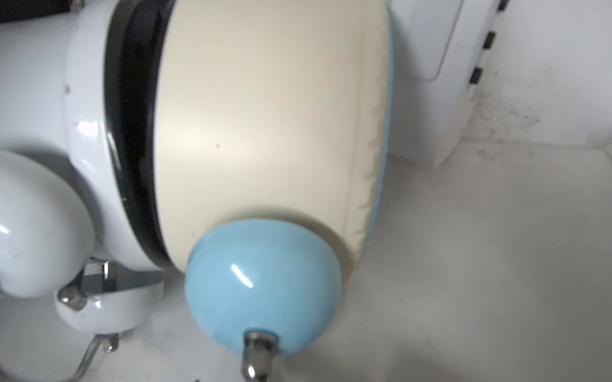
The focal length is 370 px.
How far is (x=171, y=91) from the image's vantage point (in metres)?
0.076

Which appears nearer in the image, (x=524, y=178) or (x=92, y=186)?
(x=92, y=186)

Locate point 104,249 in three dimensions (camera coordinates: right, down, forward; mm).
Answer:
(-56, 15, 96)

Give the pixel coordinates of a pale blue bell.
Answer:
(262, 292)

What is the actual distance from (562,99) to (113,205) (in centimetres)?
16.7

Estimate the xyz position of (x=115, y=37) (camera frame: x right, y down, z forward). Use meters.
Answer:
(-0.048, -0.036, 0.088)

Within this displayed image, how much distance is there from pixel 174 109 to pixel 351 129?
38 millimetres

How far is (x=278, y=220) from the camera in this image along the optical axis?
3.08 inches

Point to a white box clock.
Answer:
(457, 3)

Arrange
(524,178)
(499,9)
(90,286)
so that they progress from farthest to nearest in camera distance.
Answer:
(524,178) → (499,9) → (90,286)

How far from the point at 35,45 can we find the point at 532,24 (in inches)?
6.32

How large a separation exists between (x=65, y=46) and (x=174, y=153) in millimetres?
42

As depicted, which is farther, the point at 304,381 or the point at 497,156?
the point at 497,156

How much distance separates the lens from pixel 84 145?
82 millimetres

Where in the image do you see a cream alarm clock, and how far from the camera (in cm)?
(265, 100), 7.6 cm

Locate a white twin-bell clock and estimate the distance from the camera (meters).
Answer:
[10, 100], 0.081 meters

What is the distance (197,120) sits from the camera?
0.248ft

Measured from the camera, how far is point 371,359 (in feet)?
0.418

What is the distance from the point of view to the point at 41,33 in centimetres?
8.9

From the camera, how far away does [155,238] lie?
9.9cm

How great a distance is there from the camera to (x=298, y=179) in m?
0.077
